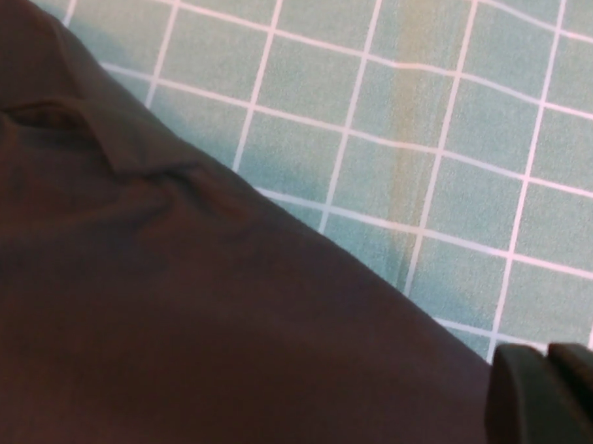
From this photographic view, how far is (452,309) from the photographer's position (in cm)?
29.8

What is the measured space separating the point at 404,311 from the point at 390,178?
0.072 m

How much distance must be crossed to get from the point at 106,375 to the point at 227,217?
87mm

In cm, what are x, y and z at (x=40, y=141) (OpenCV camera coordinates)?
(-11.7, -3.7, 28.1)

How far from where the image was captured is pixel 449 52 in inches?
12.25

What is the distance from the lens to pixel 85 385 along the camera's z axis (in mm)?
264

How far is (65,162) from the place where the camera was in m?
0.278

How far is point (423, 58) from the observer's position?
1.019 feet

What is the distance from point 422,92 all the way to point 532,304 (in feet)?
0.407

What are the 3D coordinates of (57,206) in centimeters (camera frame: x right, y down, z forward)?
(-10.7, -0.7, 27.4)

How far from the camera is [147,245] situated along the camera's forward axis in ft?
0.900

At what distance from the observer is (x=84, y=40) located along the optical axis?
30.3 cm

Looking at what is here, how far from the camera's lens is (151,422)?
0.861 feet

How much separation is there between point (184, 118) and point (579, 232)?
21.1cm

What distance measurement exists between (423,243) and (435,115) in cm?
6.8

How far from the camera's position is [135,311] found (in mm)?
268

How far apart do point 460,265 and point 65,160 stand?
197 millimetres

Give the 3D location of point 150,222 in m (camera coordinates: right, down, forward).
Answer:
(-0.066, 0.000, 0.274)
